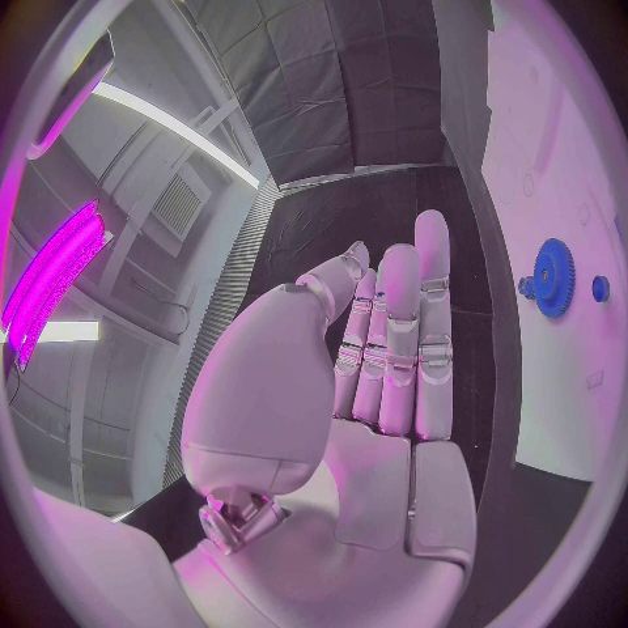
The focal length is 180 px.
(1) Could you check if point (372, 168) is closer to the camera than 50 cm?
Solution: No.
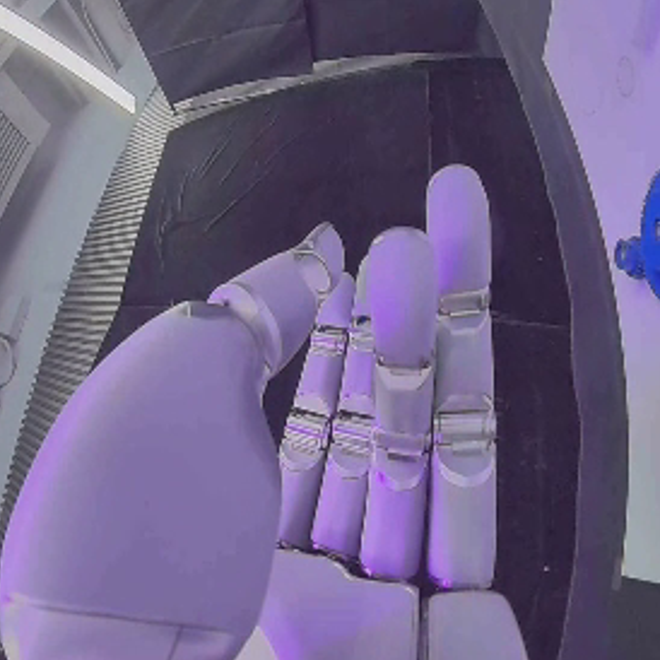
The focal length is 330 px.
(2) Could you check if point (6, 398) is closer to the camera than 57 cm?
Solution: No.
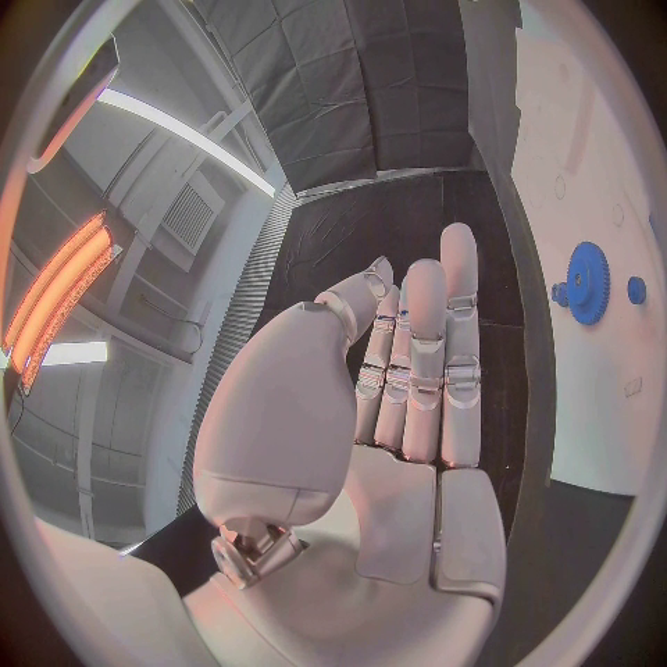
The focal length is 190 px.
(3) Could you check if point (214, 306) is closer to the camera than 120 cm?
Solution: No.
